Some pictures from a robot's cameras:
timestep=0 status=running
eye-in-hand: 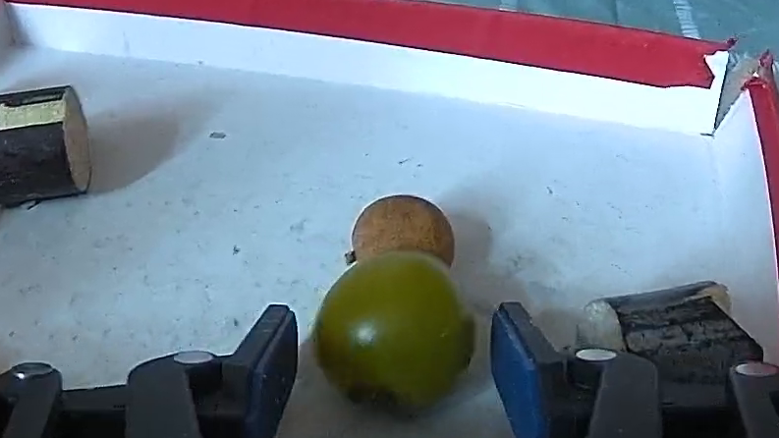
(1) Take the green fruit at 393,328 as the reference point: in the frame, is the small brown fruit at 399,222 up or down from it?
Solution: up
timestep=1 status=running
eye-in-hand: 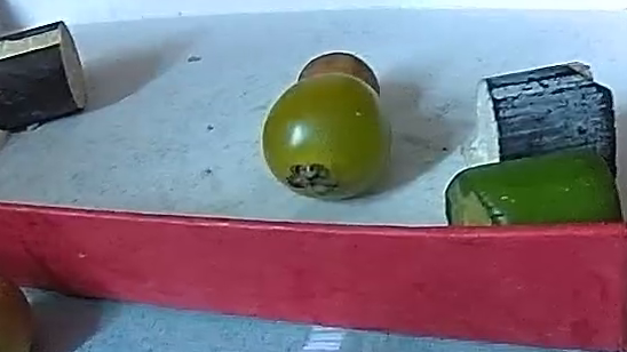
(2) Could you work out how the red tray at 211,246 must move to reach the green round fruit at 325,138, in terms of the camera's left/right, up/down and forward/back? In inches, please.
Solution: right by 0.9 inches, up by 1.0 inches, forward by 1.5 inches
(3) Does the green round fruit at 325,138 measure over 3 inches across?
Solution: nope
